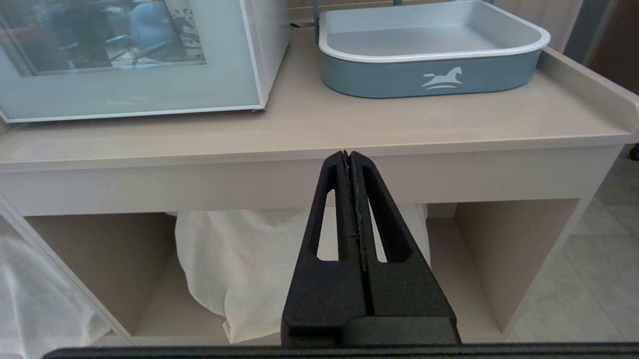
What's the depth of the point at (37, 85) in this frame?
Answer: That's 0.421 m.
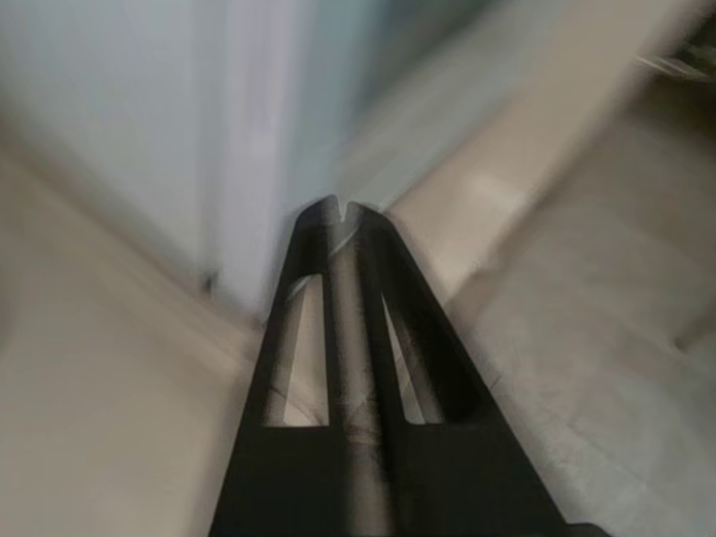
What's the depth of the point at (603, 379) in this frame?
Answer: That's 1.478 m.
